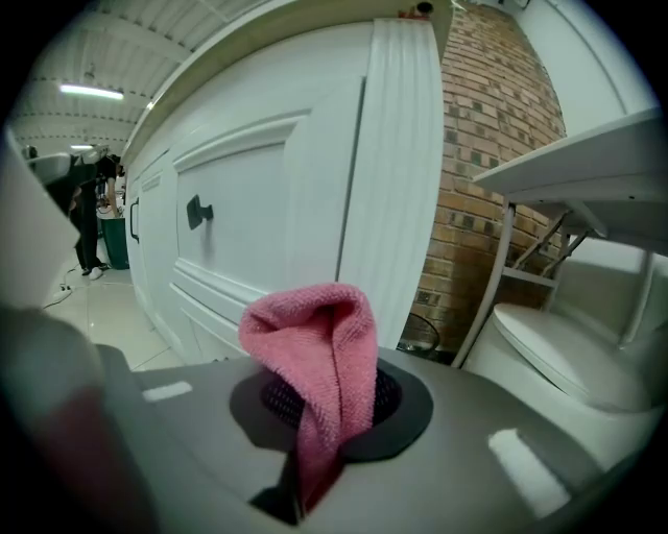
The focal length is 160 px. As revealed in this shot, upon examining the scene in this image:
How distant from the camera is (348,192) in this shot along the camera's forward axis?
92 mm

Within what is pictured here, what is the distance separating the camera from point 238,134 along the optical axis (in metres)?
0.100

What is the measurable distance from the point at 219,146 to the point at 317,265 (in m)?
0.151

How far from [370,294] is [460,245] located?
0.578 m

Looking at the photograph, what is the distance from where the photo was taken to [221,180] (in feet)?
0.402

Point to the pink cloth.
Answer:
[318, 356]

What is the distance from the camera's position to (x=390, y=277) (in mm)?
96

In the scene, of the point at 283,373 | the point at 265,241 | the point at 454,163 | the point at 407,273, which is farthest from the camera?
the point at 454,163

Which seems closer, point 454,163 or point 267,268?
point 267,268

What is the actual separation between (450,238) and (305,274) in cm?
57.8

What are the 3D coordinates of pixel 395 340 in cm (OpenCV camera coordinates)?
(4.3, 5.5, 10.5)

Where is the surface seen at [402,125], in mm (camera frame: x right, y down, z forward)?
(39, -82, 71)

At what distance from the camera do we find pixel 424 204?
3.14 inches

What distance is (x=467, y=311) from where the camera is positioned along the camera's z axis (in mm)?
519

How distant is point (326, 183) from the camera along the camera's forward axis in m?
0.093

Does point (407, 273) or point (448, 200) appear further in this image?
point (448, 200)

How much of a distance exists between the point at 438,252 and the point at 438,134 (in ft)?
1.779

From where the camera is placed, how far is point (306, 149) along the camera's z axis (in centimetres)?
9.1
